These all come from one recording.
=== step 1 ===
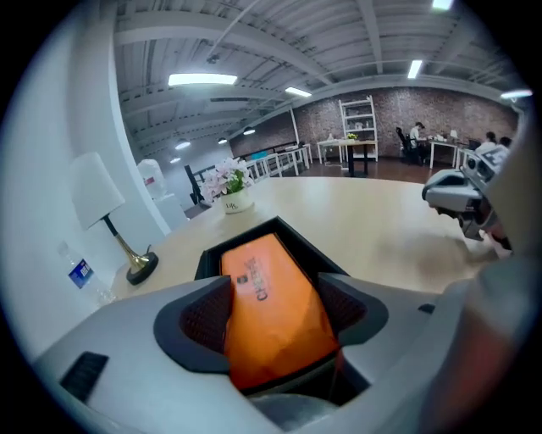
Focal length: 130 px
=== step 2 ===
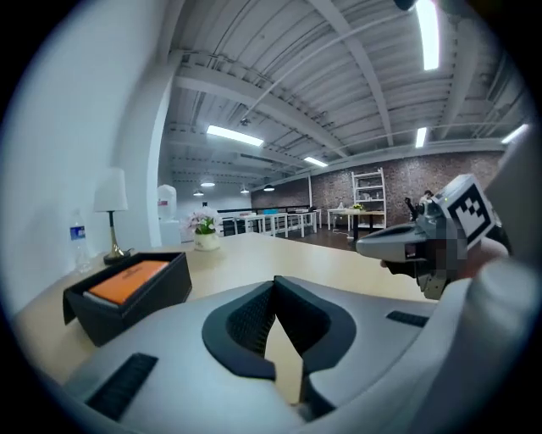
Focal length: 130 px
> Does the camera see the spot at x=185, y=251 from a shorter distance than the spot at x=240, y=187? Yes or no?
yes
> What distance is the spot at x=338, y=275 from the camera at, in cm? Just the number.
28.1
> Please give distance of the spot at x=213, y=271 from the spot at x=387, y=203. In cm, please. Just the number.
506.3
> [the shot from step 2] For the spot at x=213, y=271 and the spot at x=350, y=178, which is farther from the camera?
spot at x=350, y=178
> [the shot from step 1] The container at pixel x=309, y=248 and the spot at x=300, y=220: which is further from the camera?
spot at x=300, y=220
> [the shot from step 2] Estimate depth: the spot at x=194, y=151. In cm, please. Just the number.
322.3
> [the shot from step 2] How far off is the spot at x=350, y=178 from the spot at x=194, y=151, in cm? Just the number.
534.9
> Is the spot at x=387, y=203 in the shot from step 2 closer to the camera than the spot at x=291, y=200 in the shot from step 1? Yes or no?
no
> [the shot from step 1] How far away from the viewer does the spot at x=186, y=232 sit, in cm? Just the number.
45.4
